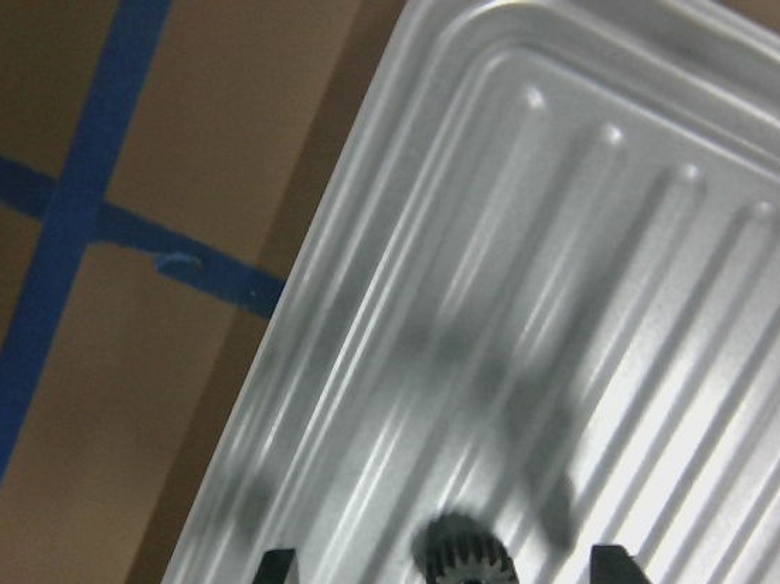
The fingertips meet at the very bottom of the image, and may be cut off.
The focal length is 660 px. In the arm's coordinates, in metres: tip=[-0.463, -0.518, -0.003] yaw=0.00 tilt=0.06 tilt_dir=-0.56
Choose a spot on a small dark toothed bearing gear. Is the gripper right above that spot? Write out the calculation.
Small dark toothed bearing gear: pixel (470, 576)
Spot straight below the gripper: (442, 576)
Offset right in the image ≈ 0.006 m
Offset up in the image ≈ 0.005 m
Image right, in the arm's axes = (cos(yaw), sin(yaw)) = (cos(0.00), sin(0.00)) = (1.000, 0.000)
Image up, in the arm's axes = (-sin(yaw), cos(yaw)) = (0.000, 1.000)
Move = offset right × image right + offset up × image up = 0.006 × (1.000, 0.000) + 0.005 × (0.000, 1.000) = (0.006, 0.005) m
Target = tip + move = (-0.463, -0.518) + (0.006, 0.005) = (-0.457, -0.513) m
Length of the move = √(0.006² + 0.005²) = 0.008 m
Lined up (within 0.02 m)? 0.008 < 0.02, so yes
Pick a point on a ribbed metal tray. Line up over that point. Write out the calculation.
Ribbed metal tray: pixel (555, 328)
Spot straight below the gripper: (442, 576)
Offset right in the image ≈ 0.027 m
Offset up in the image ≈ 0.060 m
Image right, in the arm's axes = (cos(yaw), sin(yaw)) = (cos(0.00), sin(0.00)) = (1.000, 0.000)
Image up, in the arm's axes = (-sin(yaw), cos(yaw)) = (0.000, 1.000)
Move = offset right × image right + offset up × image up = 0.027 × (1.000, 0.000) + 0.060 × (0.000, 1.000) = (0.027, 0.060) m
Target = tip + move = (-0.463, -0.518) + (0.027, 0.060) = (-0.436, -0.458) m
Length of the move = √(0.027² + 0.060²) = 0.066 m
Lined up to begin with (within 0.02 m)? 0.066 ≥ 0.02, so no
